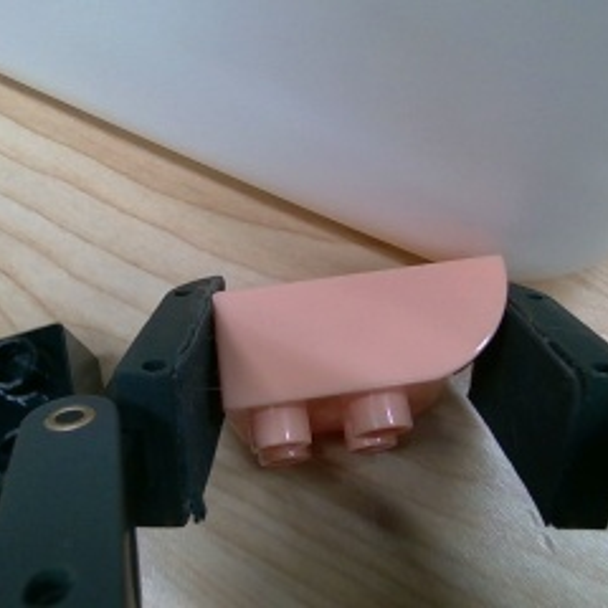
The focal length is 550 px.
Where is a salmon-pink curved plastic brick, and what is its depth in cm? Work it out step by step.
Pixel: (343, 348)
Edge pixels: (220, 382), (479, 347)
Apparent span = √((479 − 220)² + (382 − 347)²) = 261 px
Actual span ≈ 3.8 cm
Distance = focal length × actual span ÷ apparent span = 550 × 3.8 ÷ 261 = 8.0 cm
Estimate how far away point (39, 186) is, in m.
0.14
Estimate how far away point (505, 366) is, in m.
0.09
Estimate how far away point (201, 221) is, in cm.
13.1
